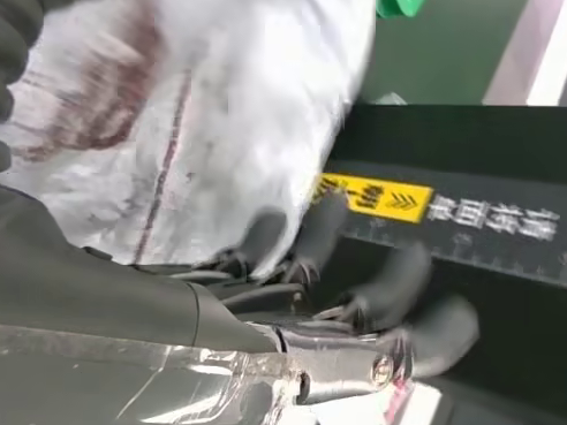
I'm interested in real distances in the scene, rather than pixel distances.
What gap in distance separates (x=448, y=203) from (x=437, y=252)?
27mm

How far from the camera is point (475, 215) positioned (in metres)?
0.22

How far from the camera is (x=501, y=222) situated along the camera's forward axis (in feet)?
0.69

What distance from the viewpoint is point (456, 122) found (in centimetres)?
25.7

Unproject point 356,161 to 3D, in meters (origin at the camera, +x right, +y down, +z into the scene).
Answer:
(0.043, -0.029, 0.283)

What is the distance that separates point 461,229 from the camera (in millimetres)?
221

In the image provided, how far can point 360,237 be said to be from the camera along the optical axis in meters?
0.25

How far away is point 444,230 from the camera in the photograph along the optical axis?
22.6 centimetres

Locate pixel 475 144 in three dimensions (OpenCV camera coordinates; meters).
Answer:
(0.098, -0.035, 0.242)

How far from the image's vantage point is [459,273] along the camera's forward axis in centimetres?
21.1

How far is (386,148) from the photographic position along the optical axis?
10.85 inches

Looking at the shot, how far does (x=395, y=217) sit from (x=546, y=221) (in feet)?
0.24

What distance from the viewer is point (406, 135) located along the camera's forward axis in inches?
10.72

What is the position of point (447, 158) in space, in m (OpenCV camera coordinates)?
(0.085, -0.028, 0.247)

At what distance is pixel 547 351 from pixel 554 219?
5.7cm
